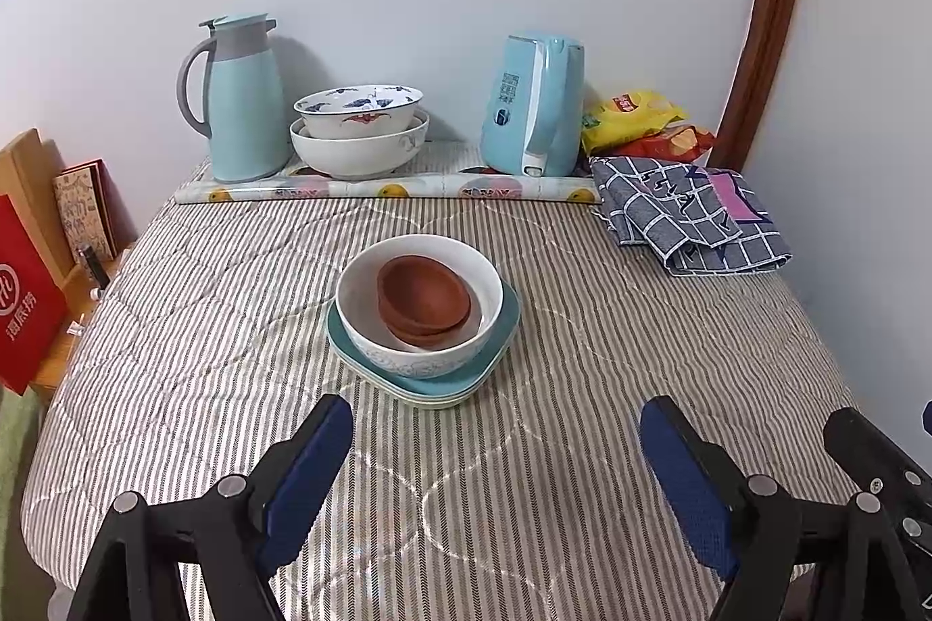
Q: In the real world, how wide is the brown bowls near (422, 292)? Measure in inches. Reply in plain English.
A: To grasp the brown bowls near (422, 292), the gripper must open about 2.9 in.
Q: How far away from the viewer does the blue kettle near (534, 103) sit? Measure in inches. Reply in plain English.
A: The camera is separated from the blue kettle near (534, 103) by 19.2 in.
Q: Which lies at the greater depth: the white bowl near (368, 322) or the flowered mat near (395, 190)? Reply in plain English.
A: In terms of distance to the camera, between the white bowl near (368, 322) and the flowered mat near (395, 190) the larger belongs to the flowered mat.
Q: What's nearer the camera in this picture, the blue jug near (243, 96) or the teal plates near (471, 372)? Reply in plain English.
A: Depth-wise, of the blue jug near (243, 96) and the teal plates near (471, 372), the nearer is the teal plates.
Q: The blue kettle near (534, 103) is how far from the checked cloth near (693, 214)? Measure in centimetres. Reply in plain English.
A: As the crow flies, the checked cloth near (693, 214) to the blue kettle near (534, 103) is 25.6 cm.
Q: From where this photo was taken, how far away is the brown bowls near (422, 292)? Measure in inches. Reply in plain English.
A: Looking through the camera, the brown bowls near (422, 292) is about 12.6 in away.
